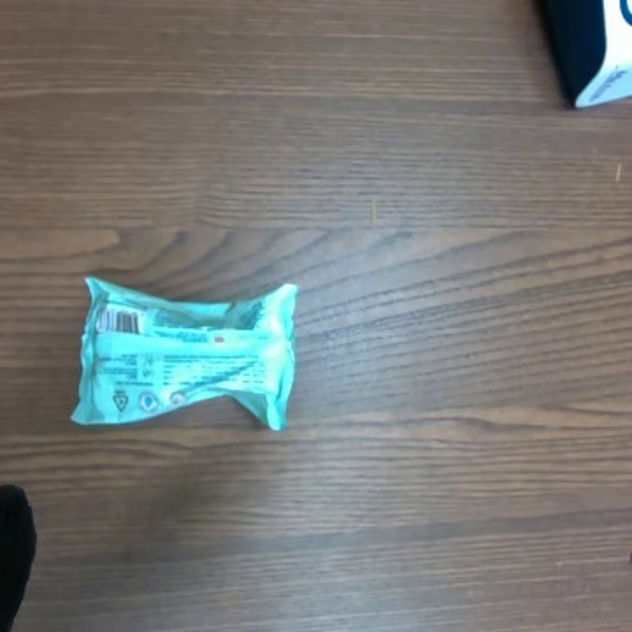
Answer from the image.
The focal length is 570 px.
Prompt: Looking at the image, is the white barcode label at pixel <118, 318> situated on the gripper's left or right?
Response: Left

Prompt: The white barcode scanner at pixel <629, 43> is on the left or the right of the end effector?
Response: Right

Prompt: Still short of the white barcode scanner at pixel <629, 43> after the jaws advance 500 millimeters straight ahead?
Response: No

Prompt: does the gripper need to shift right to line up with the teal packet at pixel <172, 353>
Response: No

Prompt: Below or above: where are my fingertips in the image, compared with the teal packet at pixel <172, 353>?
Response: Below

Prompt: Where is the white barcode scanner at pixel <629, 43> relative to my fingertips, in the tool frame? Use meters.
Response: Right 0.186 meters; up 0.071 meters; forward 0.316 meters

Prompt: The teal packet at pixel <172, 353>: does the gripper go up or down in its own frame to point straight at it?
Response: Down

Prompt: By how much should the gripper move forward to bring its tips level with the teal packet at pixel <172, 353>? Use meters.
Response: 0.207 meters

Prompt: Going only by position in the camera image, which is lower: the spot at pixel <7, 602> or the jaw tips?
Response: The spot at pixel <7, 602>

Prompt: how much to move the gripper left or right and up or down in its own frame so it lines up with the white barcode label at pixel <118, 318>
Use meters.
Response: Left 0.117 meters; down 0.070 meters

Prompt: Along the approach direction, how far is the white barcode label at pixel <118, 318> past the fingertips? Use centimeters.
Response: 21.8 centimeters

